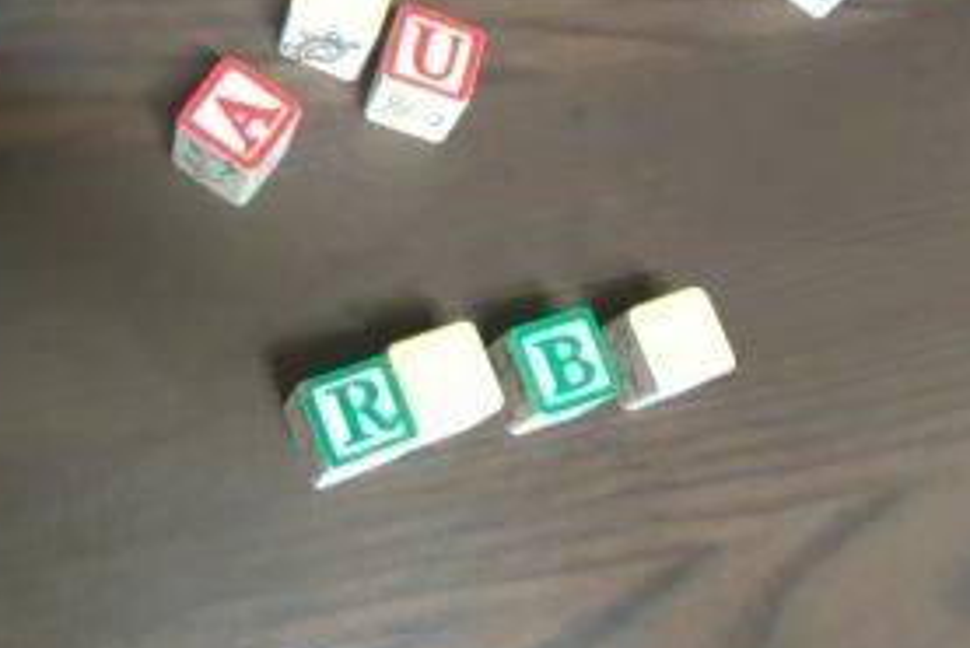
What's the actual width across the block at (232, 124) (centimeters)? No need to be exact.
about 3 centimeters
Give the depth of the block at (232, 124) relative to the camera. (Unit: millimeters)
about 355 millimeters
